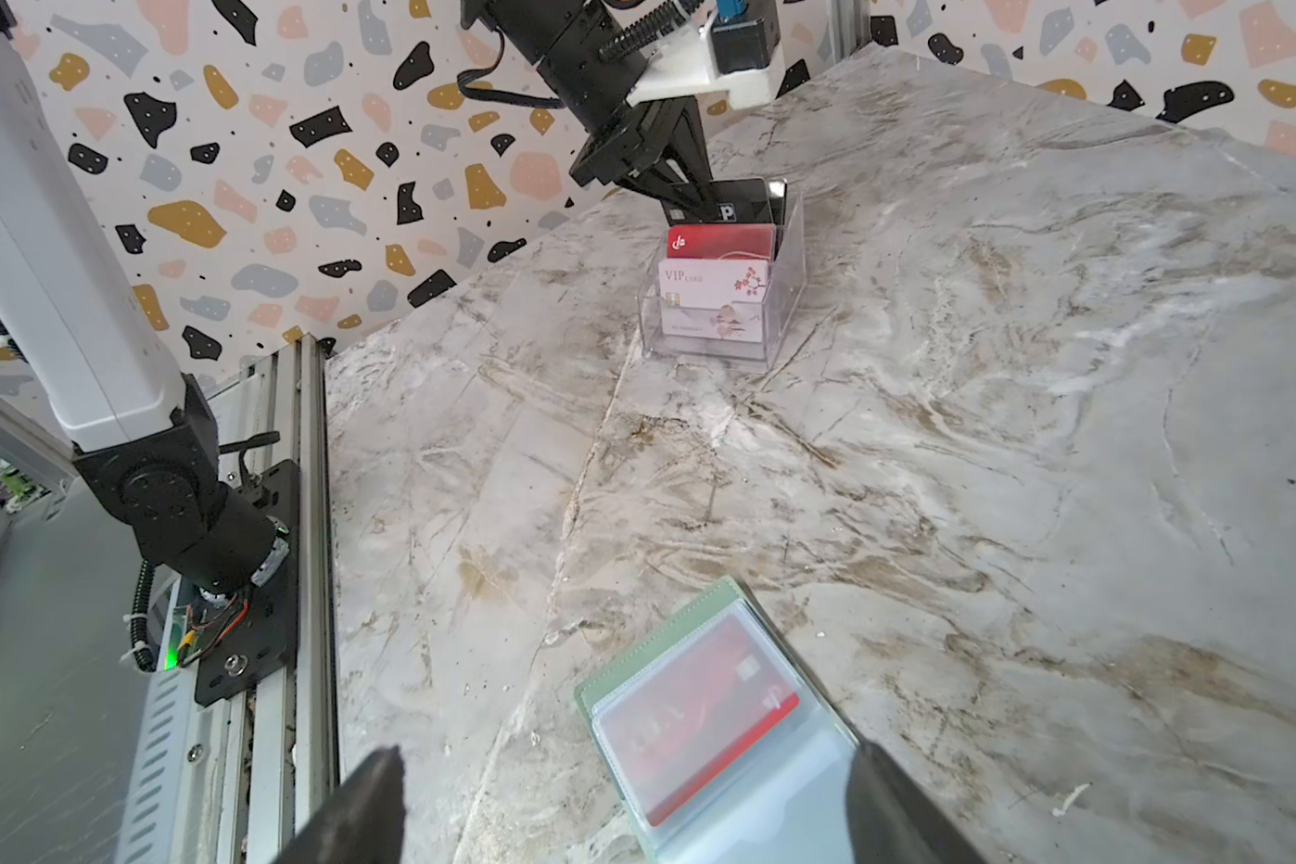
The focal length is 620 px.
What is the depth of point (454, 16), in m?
0.615
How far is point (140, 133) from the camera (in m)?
0.572
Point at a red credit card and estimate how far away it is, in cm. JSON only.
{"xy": [697, 240], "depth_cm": 47.1}
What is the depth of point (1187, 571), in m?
0.279
